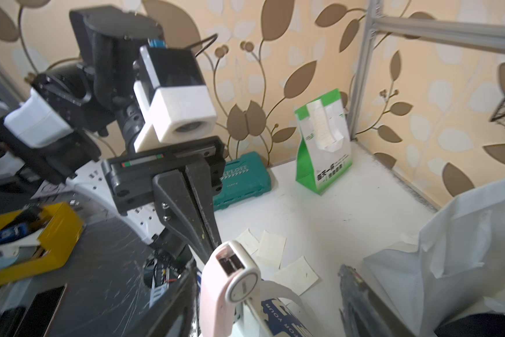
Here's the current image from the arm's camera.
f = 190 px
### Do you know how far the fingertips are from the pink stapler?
4.1 centimeters

